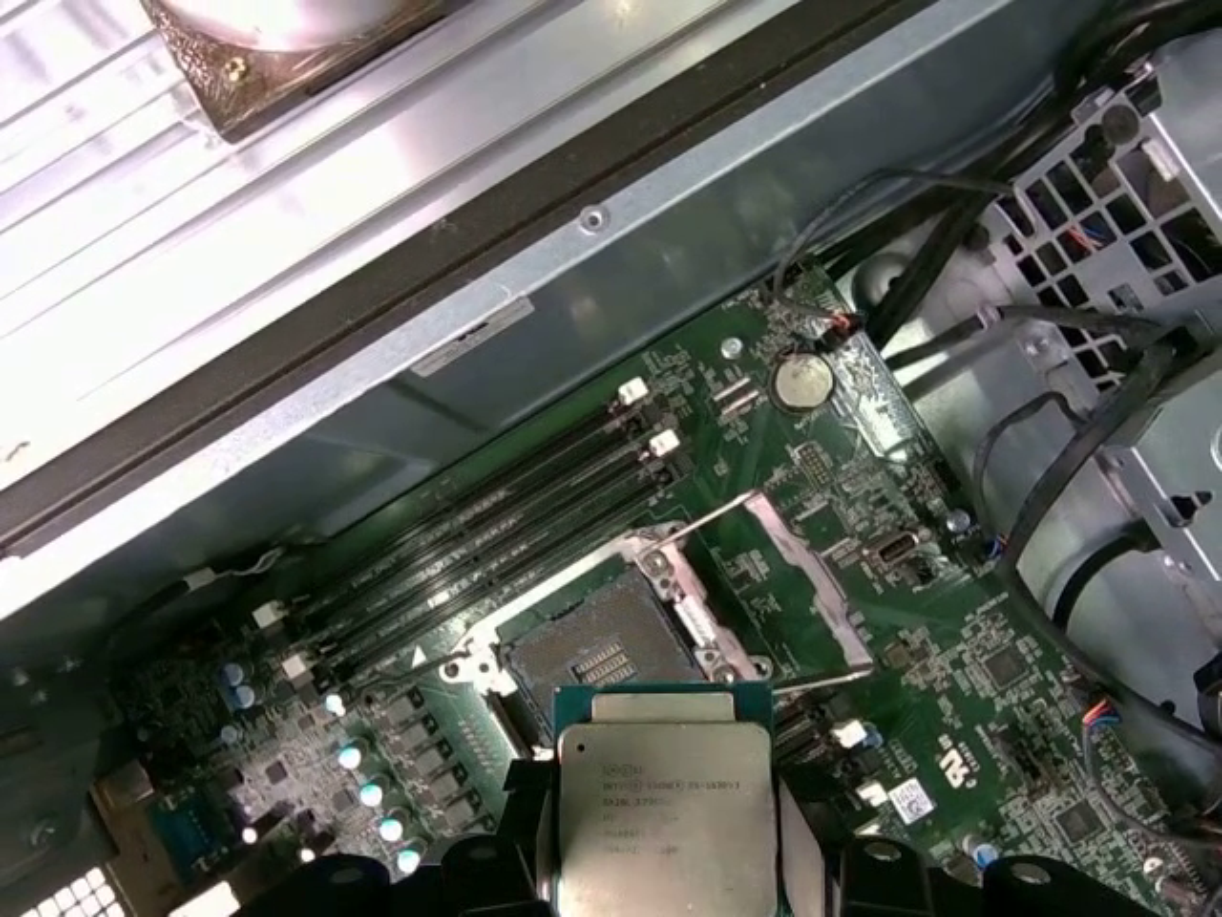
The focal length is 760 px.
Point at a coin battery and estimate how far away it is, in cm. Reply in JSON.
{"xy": [802, 384], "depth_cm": 26.7}
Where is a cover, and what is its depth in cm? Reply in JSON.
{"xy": [814, 579], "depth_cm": 26.2}
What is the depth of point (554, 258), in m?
0.126
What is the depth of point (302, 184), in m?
0.301
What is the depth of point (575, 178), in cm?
12.5
